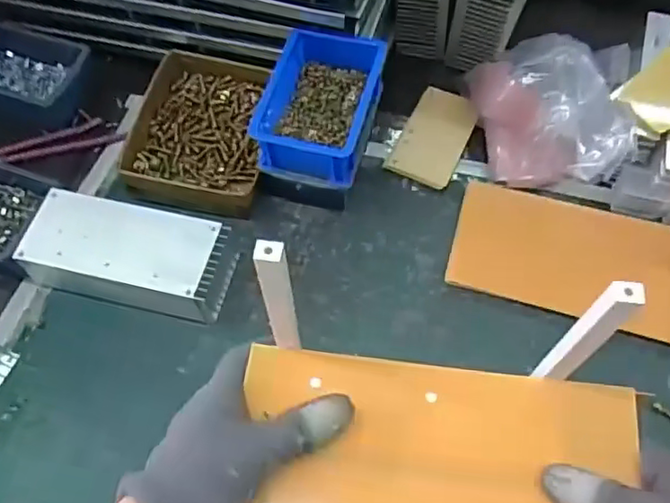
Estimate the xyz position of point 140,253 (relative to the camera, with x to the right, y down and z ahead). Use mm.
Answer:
(-174, 2, 545)

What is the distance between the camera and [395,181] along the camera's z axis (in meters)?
0.650

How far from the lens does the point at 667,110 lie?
1.899 feet

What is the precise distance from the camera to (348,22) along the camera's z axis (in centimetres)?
58.3

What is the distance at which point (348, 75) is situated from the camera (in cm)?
64.0

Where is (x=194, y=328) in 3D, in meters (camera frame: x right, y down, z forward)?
(-0.133, 0.073, 0.576)

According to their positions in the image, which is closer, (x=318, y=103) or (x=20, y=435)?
(x=20, y=435)

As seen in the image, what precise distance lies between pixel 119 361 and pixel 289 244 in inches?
7.56

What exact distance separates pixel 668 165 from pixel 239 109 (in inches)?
17.12

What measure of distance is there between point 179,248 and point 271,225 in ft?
0.358

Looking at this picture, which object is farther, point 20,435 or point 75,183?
point 75,183

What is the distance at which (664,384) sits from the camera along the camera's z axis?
54.1 centimetres

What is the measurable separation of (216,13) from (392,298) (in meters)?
0.372

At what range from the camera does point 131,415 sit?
53.1cm

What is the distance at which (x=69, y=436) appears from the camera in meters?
0.517

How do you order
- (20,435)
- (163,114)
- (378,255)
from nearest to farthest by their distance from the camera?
(20,435) < (378,255) < (163,114)

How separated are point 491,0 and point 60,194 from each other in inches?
18.72

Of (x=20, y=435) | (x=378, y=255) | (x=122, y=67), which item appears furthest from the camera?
(x=122, y=67)

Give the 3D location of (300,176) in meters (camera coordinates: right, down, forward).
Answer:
(-0.034, -0.073, 0.591)

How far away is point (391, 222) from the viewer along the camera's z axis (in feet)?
2.046

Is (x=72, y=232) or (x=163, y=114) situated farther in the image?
(x=163, y=114)

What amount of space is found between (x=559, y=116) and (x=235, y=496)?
46.5 centimetres

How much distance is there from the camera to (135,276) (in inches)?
20.62
